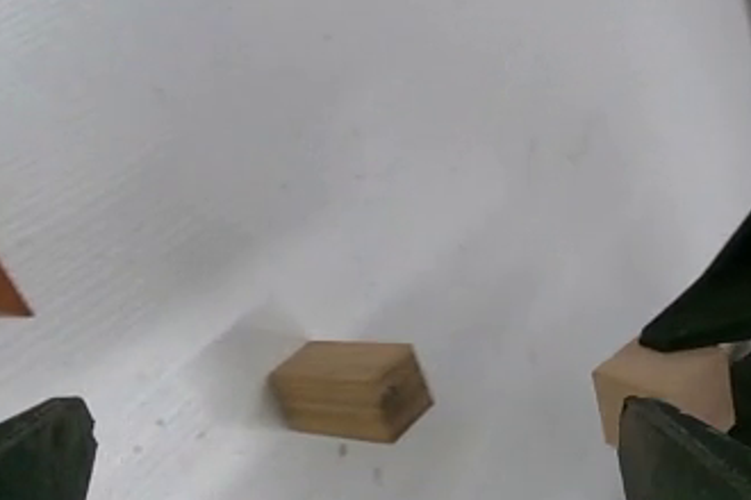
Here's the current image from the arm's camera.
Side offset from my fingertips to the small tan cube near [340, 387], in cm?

1.1 cm left.

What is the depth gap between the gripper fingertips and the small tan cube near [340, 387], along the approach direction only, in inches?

4.7 in.

